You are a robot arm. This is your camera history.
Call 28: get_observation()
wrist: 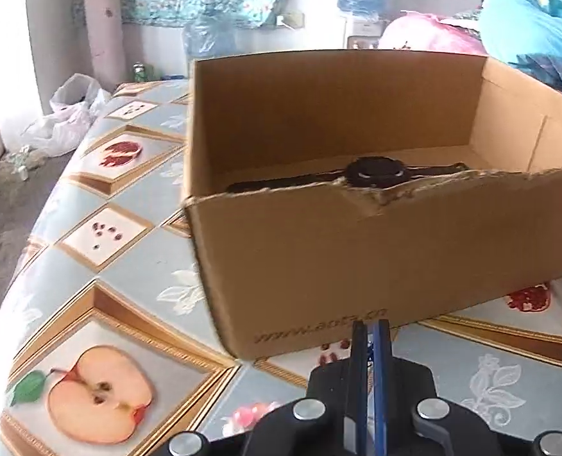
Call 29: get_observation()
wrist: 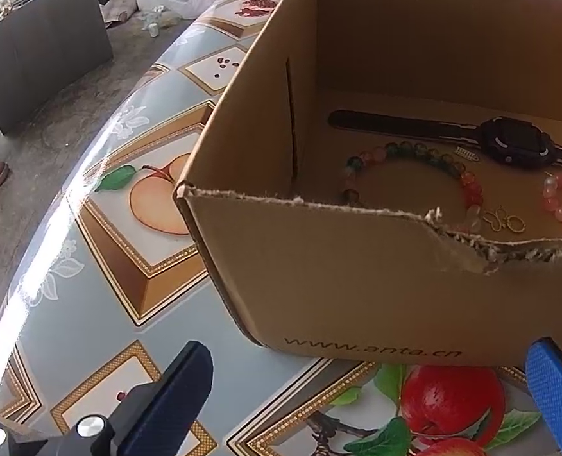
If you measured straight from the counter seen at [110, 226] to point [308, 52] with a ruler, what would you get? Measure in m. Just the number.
0.167
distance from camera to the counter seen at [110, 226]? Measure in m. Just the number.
0.236
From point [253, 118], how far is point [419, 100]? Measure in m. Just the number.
0.195
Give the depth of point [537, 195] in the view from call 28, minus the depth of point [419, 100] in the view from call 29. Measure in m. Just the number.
-0.105
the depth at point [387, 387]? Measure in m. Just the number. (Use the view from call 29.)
0.165
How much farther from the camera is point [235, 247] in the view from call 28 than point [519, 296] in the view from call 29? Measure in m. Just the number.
0.064
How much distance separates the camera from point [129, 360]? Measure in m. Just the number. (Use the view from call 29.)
0.184
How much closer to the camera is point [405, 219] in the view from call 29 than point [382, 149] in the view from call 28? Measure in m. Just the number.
0.318
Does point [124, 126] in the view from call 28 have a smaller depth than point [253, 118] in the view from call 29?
no
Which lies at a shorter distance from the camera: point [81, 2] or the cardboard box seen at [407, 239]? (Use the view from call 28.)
cardboard box seen at [407, 239]
